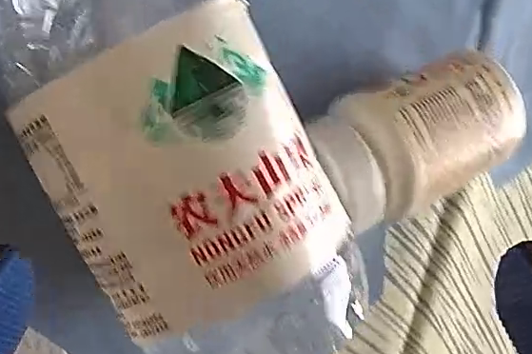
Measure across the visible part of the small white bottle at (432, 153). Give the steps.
Actual size: about 4.1 cm
Endpoints: (399, 80), (452, 195)
Size in pixels = sqrt((452 - 399)^2 + (195 - 80)^2) = 127 px
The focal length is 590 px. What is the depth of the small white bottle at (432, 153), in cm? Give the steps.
Depth = focal length * actual size / size in pixels = 590 * 4.1 / 127 = 19.0 cm
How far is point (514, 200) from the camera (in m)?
0.26
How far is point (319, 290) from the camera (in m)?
0.13
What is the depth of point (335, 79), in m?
0.21
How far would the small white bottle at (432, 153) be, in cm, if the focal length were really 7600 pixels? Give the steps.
Depth = focal length * actual size / size in pixels = 7600 * 4.1 / 127 = 245.4 cm
